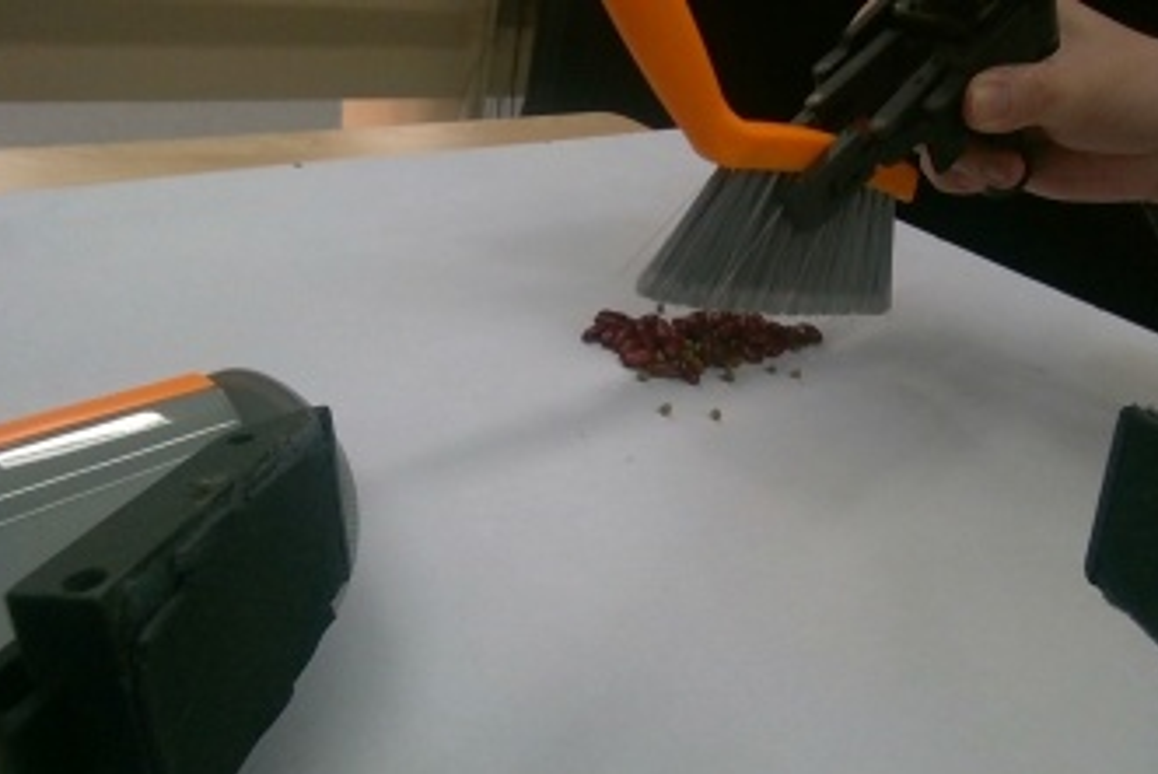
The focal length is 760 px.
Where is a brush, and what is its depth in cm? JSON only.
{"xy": [778, 246], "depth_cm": 31.7}
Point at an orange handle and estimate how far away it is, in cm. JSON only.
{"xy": [746, 145], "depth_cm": 28.8}
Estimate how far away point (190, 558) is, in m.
0.062
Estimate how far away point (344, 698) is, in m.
0.179
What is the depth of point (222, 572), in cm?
6.6
